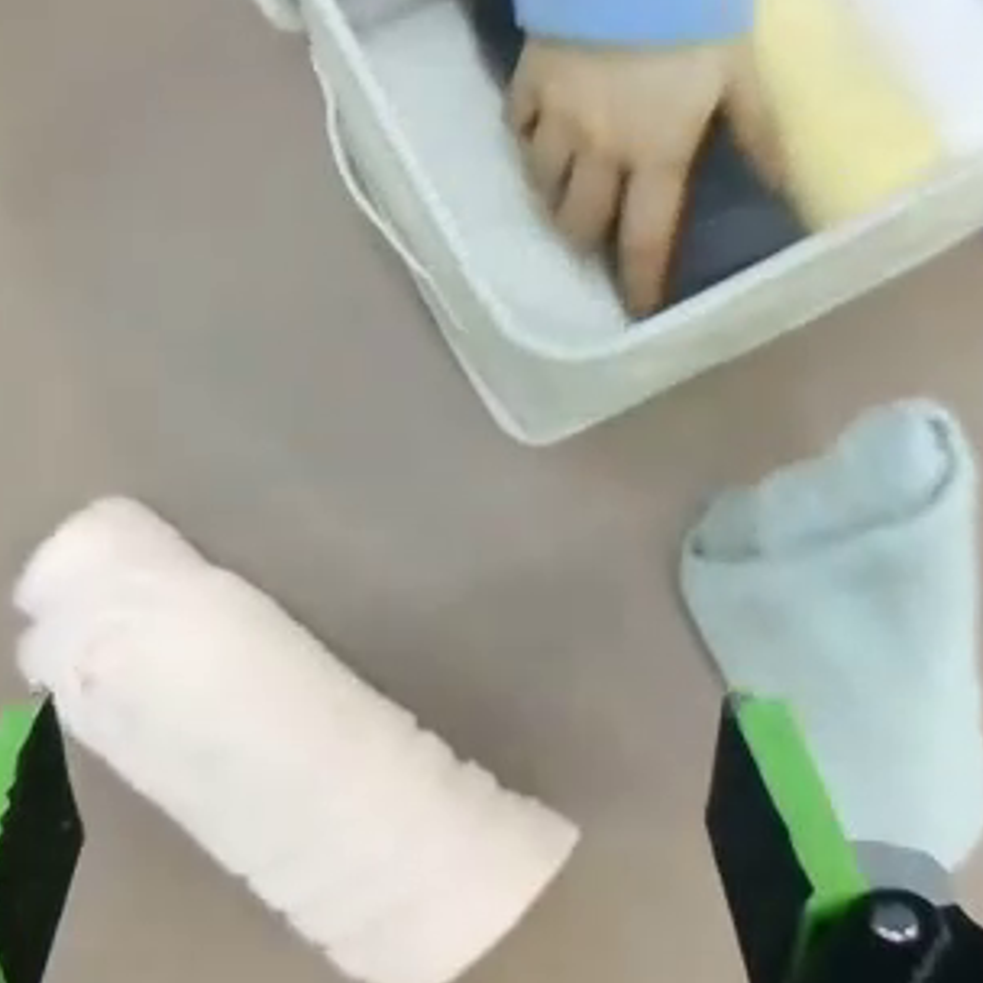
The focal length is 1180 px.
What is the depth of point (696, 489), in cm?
48.6
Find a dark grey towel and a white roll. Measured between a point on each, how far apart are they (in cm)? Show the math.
Dark grey towel: pixel (735, 221), depth: about 45.6 cm
White roll: pixel (383, 842), depth: about 39.6 cm
Gap in the image plane: about 27.0 cm
Depth gap = 45.6 - 39.6 = 6.0 cm
Straight-line distance = sqrt(gap in the image plane^2 + depth gap^2) = sqrt(27.0^2 + 6.0^2) = 27.7 cm
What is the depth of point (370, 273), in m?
0.510
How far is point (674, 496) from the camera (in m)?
0.486
